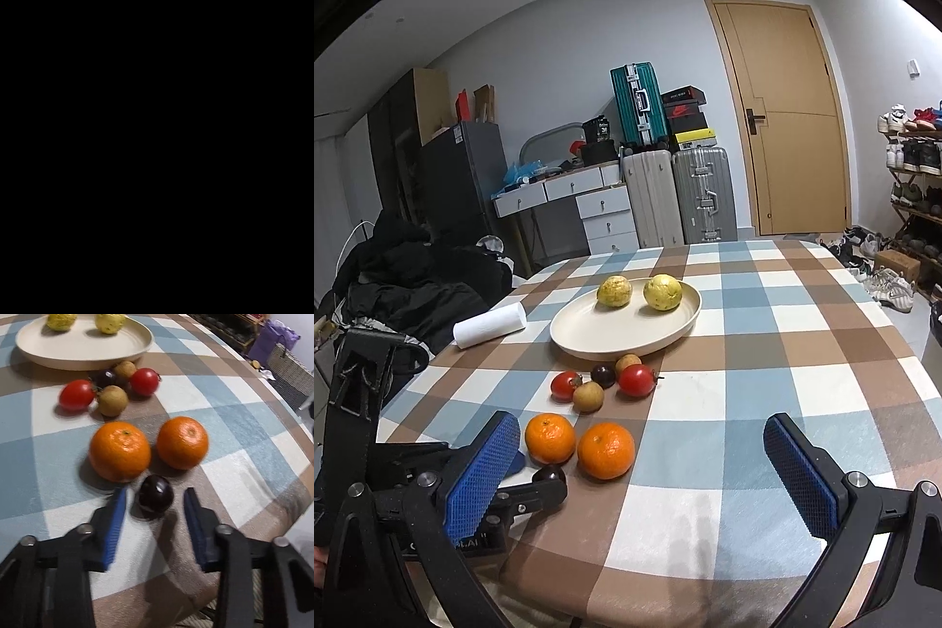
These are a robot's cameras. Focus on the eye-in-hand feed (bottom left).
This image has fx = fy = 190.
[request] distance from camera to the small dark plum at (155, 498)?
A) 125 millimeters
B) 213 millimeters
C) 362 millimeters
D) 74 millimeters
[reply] A)
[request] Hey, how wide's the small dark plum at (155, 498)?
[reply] 25 millimeters
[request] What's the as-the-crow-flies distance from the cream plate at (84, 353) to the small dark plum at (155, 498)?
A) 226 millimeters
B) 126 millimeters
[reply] A)
